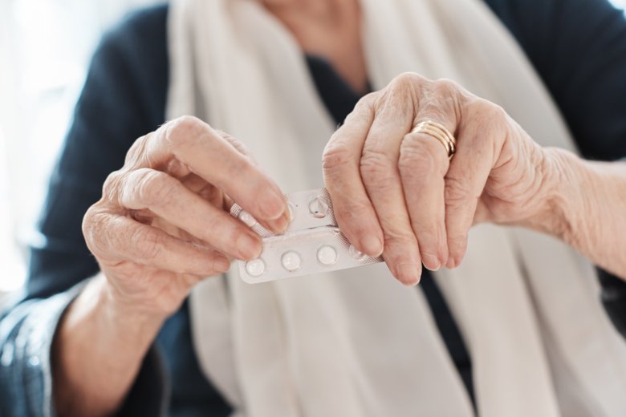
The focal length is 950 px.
Question: Guess the length of the gold ring at (438, 135).
A) 34 millimeters
B) 19 millimeters
C) 61 millimeters
Answer: B)

Question: Before I do anything, I need to know how wide the blister pack of pills at (301, 241) is.
A) 5 millimeters
B) 35 millimeters
C) 18 millimeters
D) 9 millimeters
Answer: B)

Question: Where along the depth axis is the gold ring at (438, 135), counting from the camera?
A) 415 millimeters
B) 739 millimeters
C) 1317 millimeters
D) 2348 millimeters
Answer: A)

Question: What depth does the camera see the blister pack of pills at (301, 241) at?
A) 104 millimeters
B) 208 millimeters
C) 414 millimeters
Answer: C)

Question: Estimate the true distance between the gold ring at (438, 135) and the blister pack of pills at (301, 241).
A) 144 millimeters
B) 76 millimeters
Answer: B)

